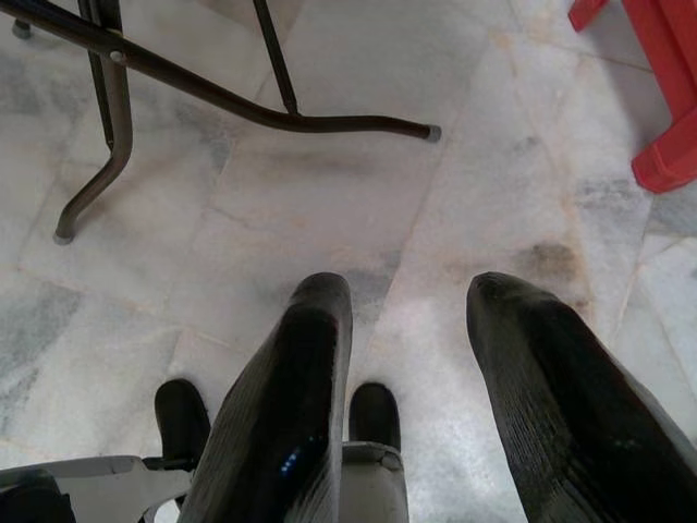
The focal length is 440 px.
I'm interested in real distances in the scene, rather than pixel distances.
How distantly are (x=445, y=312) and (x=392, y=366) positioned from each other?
11.3 centimetres

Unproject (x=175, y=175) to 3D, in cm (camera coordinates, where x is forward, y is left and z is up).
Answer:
(72.8, 28.9, 13.8)

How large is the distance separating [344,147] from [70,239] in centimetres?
47.8

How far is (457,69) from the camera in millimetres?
729

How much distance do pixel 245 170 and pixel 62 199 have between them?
1.048ft

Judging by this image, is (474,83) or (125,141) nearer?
(125,141)

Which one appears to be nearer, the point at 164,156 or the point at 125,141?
the point at 125,141

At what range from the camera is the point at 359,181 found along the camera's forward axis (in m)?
0.704

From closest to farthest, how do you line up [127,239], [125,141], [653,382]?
[125,141]
[653,382]
[127,239]

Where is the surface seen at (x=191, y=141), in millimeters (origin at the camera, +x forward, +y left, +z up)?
(737, 267, 198)

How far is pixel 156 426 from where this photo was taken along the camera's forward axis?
2.151 ft

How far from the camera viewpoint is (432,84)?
0.727 metres

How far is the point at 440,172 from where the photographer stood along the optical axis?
2.286 feet

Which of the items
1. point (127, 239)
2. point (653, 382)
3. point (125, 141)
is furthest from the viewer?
point (127, 239)

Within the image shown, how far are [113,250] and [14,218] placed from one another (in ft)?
0.637

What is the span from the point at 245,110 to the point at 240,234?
23.4 centimetres

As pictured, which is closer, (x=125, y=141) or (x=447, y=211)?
(x=125, y=141)

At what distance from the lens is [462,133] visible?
2.319ft

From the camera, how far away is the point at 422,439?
24.63 inches

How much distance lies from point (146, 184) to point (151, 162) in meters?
0.039

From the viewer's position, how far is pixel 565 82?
2.336 ft

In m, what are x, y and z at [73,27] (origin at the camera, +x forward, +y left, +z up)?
(0.365, 0.231, 0.193)

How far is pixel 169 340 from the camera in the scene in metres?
0.678
